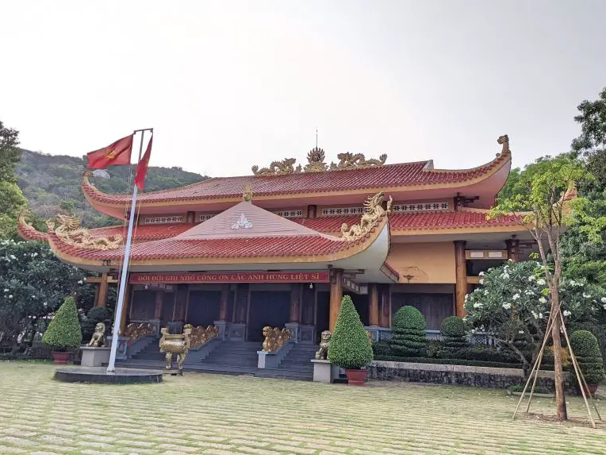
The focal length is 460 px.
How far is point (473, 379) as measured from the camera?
1354 centimetres

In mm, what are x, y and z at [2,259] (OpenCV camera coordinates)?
(-11548, 1220, 17461)

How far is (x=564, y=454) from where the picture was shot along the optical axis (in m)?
4.95

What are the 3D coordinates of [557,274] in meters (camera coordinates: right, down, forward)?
(4.80, 0.88, 8.68)

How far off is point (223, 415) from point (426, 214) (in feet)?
45.7

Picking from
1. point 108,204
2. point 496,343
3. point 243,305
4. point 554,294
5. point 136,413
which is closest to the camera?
point 136,413

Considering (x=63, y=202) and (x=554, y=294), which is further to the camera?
(x=63, y=202)

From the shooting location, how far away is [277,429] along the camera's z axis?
5697 mm

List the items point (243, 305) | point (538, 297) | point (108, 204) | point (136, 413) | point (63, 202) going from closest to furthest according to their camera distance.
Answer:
1. point (136, 413)
2. point (538, 297)
3. point (243, 305)
4. point (108, 204)
5. point (63, 202)

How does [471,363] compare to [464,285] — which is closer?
[471,363]

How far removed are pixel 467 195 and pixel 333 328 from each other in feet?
30.2

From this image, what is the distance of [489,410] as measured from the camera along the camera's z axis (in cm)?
864

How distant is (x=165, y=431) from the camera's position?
5.22 metres

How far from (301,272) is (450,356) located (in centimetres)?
529

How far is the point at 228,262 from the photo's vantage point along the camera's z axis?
1408 centimetres

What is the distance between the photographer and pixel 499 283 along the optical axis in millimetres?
12877

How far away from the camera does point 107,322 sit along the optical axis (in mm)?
17948

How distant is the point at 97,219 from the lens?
194 ft

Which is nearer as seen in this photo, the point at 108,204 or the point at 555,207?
the point at 555,207

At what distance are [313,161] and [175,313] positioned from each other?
10344 mm

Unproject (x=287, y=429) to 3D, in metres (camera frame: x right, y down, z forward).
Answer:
(-0.19, 2.51, 5.67)

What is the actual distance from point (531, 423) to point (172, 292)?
15.4 meters

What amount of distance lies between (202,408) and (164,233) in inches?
570
